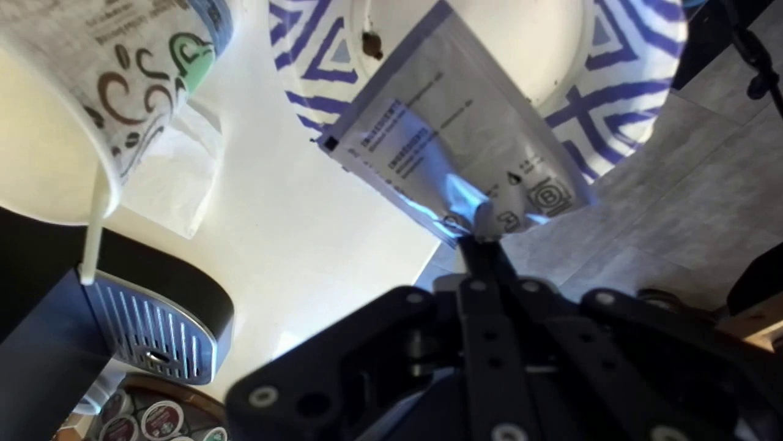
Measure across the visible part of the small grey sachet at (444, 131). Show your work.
Physical span ≈ 7.5 cm
Opposite edges: (378, 71), (544, 222)
Span in the image = √((544 − 378)² + (222 − 71)²) = 224 px
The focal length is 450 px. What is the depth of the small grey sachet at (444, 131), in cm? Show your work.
Depth = focal length × physical span / span in the image = 450 × 7.5 / 224 = 15.1 cm
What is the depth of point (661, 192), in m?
1.228
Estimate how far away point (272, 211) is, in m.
0.308
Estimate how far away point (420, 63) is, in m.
0.133
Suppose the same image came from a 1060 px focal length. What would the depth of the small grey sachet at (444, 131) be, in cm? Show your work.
Depth = focal length × physical span / span in the image = 1060 × 7.5 / 224 = 35.5 cm
